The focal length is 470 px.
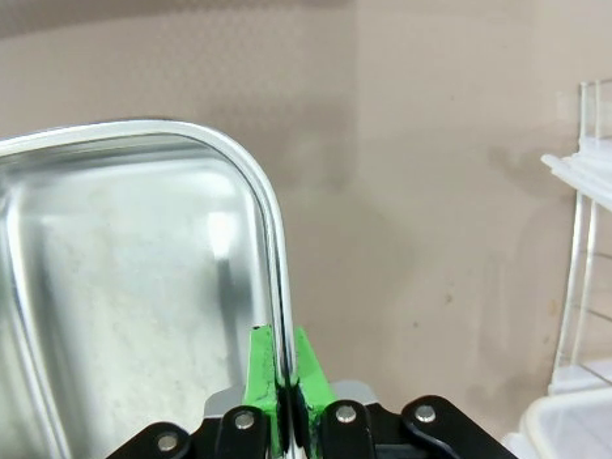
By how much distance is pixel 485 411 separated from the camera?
0.293 metres

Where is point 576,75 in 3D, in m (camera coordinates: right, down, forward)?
(0.187, -0.110, 0.282)

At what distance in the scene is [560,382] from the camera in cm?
29.6

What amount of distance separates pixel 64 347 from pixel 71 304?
0.030 metres

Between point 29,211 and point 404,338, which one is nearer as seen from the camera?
point 29,211

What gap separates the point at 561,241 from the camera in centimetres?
28.9

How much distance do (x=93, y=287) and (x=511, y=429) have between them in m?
0.294

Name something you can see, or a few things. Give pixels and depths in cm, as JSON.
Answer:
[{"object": "empty container", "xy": [77, 301], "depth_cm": 24.8}]

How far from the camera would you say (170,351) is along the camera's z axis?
0.259m

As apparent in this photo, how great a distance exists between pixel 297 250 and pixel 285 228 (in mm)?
15

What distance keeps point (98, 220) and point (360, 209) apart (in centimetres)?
14.9

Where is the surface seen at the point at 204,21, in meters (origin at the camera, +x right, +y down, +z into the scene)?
(-0.060, -0.124, 0.261)

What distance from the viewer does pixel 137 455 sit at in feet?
0.292

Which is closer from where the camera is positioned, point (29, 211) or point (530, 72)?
point (29, 211)

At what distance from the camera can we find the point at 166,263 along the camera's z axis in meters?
0.252

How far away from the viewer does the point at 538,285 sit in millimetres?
290

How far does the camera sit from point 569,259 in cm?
29.2
